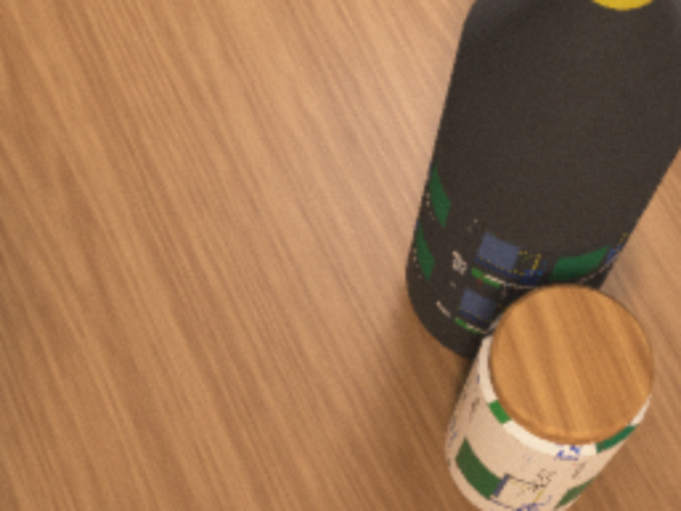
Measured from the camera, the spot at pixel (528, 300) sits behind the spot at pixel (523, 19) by 0.087 m.
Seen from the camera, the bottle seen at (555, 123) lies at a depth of 0.562 m.
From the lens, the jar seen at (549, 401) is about 0.628 m away.
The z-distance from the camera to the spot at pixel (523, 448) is 0.649 m.
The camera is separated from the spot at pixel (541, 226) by 0.623 m.
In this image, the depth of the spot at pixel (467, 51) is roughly 0.582 m.
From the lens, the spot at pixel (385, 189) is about 0.819 m away.
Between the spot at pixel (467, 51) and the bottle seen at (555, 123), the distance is 0.043 m.
